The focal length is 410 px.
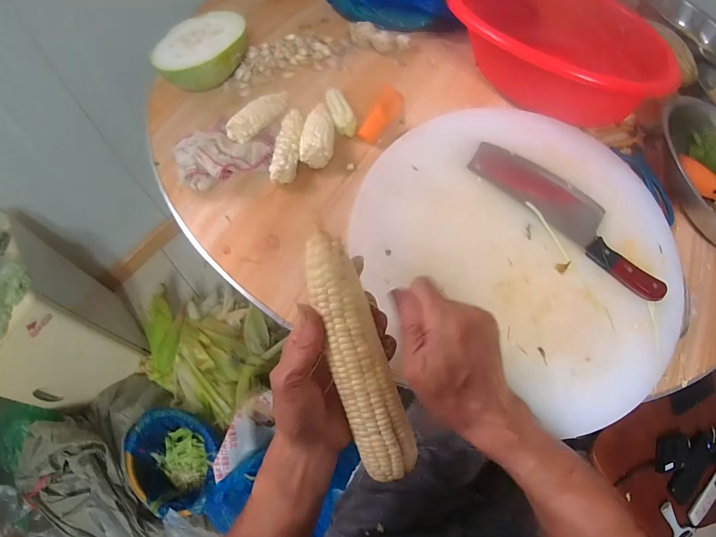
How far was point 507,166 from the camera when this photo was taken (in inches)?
18.29

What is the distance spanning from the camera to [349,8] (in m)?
0.623

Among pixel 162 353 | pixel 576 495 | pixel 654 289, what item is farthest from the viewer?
pixel 162 353

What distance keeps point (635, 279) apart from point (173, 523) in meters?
0.962

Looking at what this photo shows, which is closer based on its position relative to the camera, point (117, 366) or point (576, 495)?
point (576, 495)

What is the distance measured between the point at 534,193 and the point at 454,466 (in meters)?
0.338

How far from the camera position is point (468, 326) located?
0.924 feet

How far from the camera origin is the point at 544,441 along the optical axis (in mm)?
278

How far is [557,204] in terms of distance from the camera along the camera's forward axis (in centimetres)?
43.3

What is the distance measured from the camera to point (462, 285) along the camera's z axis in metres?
0.409

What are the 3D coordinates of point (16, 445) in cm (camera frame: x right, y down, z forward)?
(-93.9, 47.8, 73.7)

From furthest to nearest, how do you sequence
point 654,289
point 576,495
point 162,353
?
1. point 162,353
2. point 654,289
3. point 576,495

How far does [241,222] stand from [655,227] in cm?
53.5

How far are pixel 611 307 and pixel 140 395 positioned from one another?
1.023 meters

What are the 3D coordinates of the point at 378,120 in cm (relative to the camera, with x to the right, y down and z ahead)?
(2.8, -20.1, 52.3)

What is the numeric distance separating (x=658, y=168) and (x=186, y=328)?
1.090 meters

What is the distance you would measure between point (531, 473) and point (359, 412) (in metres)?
0.148

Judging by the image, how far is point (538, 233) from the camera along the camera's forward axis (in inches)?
16.61

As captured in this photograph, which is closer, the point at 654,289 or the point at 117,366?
the point at 654,289

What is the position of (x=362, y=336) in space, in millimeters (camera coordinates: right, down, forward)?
(4, 50, 295)

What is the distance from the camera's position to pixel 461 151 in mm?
483

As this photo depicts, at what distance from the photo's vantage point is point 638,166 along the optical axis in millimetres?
495

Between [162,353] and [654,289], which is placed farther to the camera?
[162,353]
